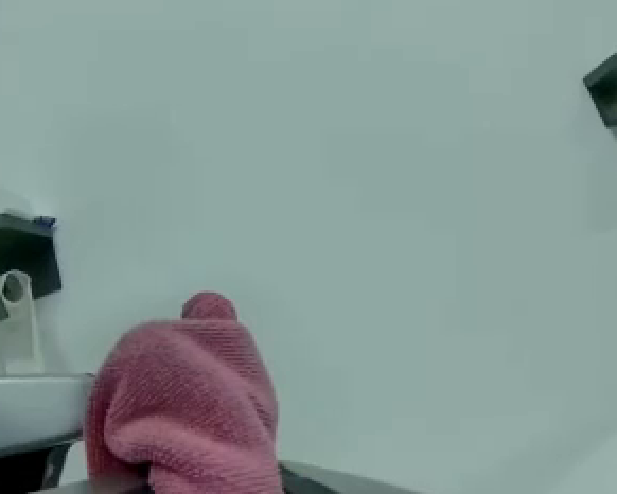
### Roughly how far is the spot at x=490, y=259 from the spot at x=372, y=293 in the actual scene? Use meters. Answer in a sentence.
The distance is about 0.172 m.

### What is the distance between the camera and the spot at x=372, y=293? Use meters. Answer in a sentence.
The depth is 0.401 m.

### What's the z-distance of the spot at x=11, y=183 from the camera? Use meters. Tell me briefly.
Roughly 0.391 m.

